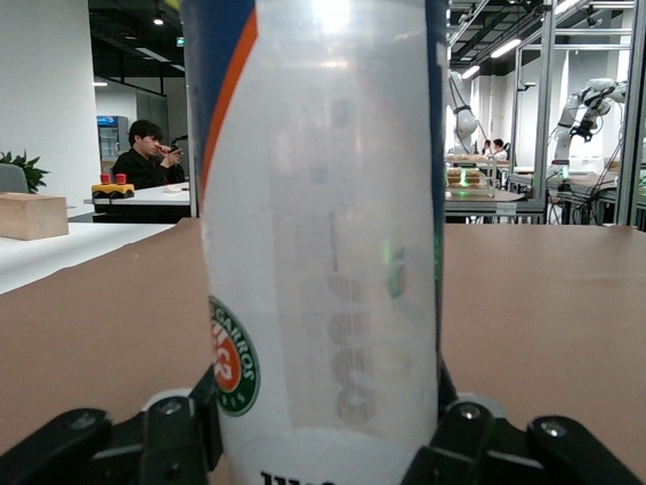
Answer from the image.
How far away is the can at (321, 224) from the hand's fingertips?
9.2 centimeters.
